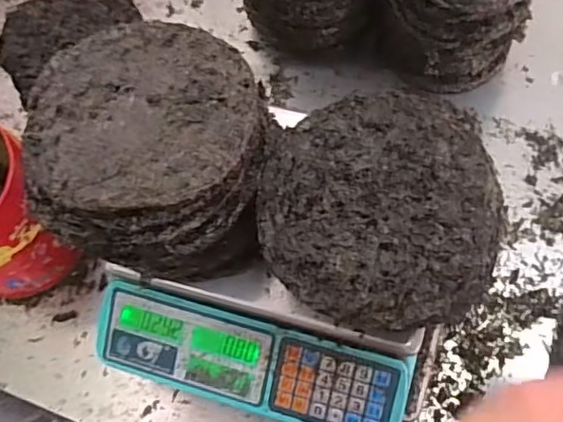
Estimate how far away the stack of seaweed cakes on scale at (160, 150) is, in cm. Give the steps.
Endpoints: (152, 20), (152, 277)
True span: about 24.1 cm
Apparent span = 277 - 20 = 257 px
Focal length: about 560 px
Depth = focal length * true span / apparent span = 560 * 24.1 / 257 = 52.5 cm
